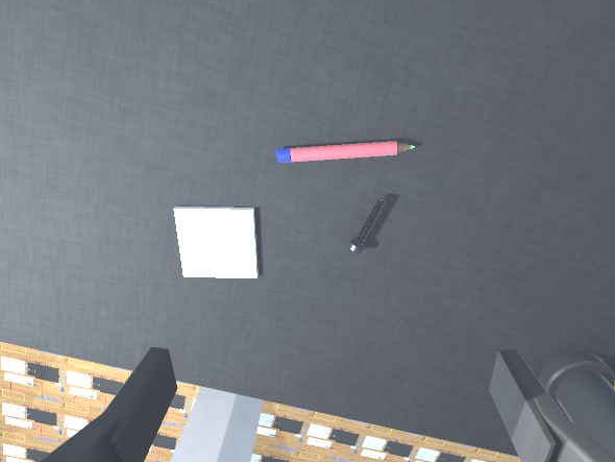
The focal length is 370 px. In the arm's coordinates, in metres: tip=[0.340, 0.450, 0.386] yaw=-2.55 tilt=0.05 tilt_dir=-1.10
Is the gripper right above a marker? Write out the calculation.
Marker: pixel (341, 151)
Where the gripper would land: (332, 158)
Error right in the picture ≈ 0.008 m
Error up in the picture ≈ 0.010 m
Picture right, in the arm's axes = (cos(yaw), sin(yaw)) = (cos(-2.55), sin(-2.55)) = (-0.830, -0.558)
Picture up, in the arm's axes = (-sin(yaw), cos(yaw)) = (0.558, -0.830)
Move = error right · picture right + error up · picture up = 0.008 · (-0.830, -0.558) + 0.010 · (0.558, -0.830) = (-0.001, -0.013) m
Goal = tip + move = (0.340, 0.450) + (-0.001, -0.013) = (0.339, 0.437) m
Distance to move = √((-0.001)² + (-0.013)²) = 0.013 m
Lined up (within 0.02 m)? 0.013 < 0.02, so yes
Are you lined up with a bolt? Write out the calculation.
Bolt: pixel (367, 227)
Where the gripper would land: (332, 158)
Error right in the picture ≈ 0.037 m
Error up in the picture ≈ -0.073 m
Picture right, in the arm's axes = (cos(yaw), sin(yaw)) = (cos(-2.55), sin(-2.55)) = (-0.830, -0.558)
Picture up, in the arm's axes = (-sin(yaw), cos(yaw)) = (0.558, -0.830)
Move = error right · picture right + error up · picture up = 0.037 · (-0.830, -0.558) + (-0.073) · (0.558, -0.830) = (-0.071, 0.040) m
Goal = tip + move = (0.340, 0.450) + (-0.071, 0.040) = (0.269, 0.490) m
Distance to move = √((-0.071)² + 0.040²) = 0.081 m
Lined up (within 0.02 m)? 0.081 ≥ 0.02, so no
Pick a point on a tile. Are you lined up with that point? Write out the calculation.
Tile: pixel (217, 241)
Where the gripper would land: (332, 158)
Error right in the picture ≈ -0.130 m
Error up in the picture ≈ -0.093 m
Picture right, in the arm's axes = (cos(yaw), sin(yaw)) = (cos(-2.55), sin(-2.55)) = (-0.830, -0.558)
Picture up, in the arm's axes = (-sin(yaw), cos(yaw)) = (0.558, -0.830)
Move = error right · picture right + error up · picture up = -0.130 · (-0.830, -0.558) + (-0.093) · (0.558, -0.830) = (0.056, 0.150) m
Goal = tip + move = (0.340, 0.450) + (0.056, 0.150) = (0.396, 0.600) m
Distance to move = √(0.056² + 0.150²) = 0.160 m
Lined up (within 0.02 m)? 0.160 ≥ 0.02, so no
